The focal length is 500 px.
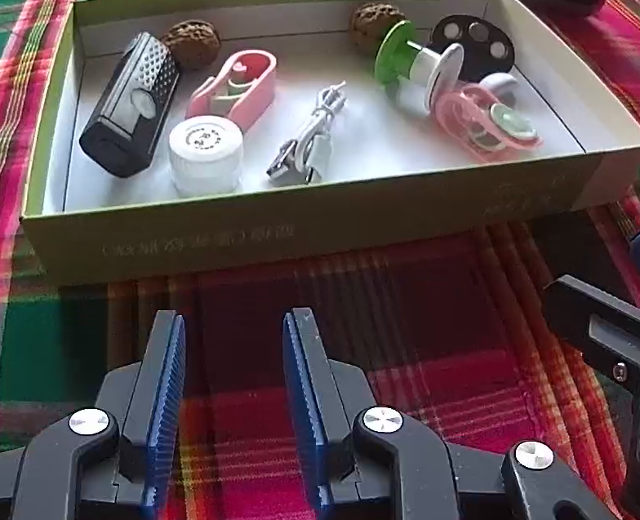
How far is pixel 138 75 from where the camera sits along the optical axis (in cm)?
17.9

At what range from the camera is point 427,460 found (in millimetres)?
76

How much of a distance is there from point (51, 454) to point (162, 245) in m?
0.086

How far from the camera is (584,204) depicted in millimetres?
193

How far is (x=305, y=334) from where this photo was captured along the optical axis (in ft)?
0.363

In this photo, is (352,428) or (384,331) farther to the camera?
(384,331)

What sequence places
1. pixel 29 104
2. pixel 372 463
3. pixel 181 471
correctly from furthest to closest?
1. pixel 29 104
2. pixel 181 471
3. pixel 372 463

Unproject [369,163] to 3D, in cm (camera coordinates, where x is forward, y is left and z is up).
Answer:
(19.9, -2.0, 3.8)

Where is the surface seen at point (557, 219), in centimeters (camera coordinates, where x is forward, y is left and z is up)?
(19.5, -10.1, 1.4)

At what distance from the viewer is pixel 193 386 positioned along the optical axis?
141 mm

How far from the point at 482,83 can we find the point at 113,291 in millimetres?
176

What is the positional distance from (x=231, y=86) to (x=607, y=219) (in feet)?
0.579

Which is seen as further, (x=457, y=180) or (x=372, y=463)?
(x=457, y=180)

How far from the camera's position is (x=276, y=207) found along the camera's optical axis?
143 mm

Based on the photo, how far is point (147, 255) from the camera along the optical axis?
146 millimetres

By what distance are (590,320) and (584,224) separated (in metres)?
0.091

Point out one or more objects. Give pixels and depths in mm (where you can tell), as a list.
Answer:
- white USB cable (309,140)
- pink-and-green case (485,123): 195 mm
- shallow green-and-white box (313,225): 154 mm
- black disc (477,42): 231 mm
- white cap (205,152): 166 mm
- pink clip (236,82): 206 mm

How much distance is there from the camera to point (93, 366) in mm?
140
